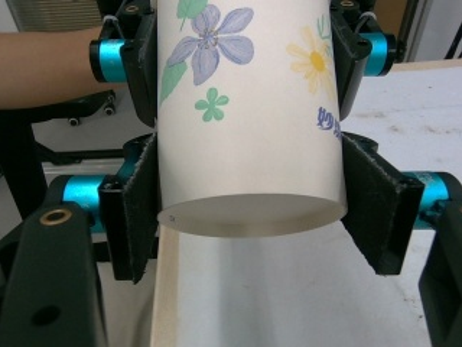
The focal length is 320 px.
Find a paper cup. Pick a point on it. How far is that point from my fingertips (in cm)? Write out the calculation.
Where the fingertips would meet: pixel (246, 191), depth ≈ 11.2 cm
Paper cup: pixel (250, 168), depth ≈ 7.2 cm
Forward = object depth - fingertip depth = 7.2 - 11.2 = -4.0 cm
Right of the fingertips ≈ -0.2 cm
Down from the fingertips ≈ -0.8 cm
Straight-line distance = √(forward² + right² + down²) = √((-4.0)² + (-0.2)² + (-0.8)²) = 4.1 cm
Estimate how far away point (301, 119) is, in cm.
7.5
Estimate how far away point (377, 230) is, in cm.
7.9
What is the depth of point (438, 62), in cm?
52.6
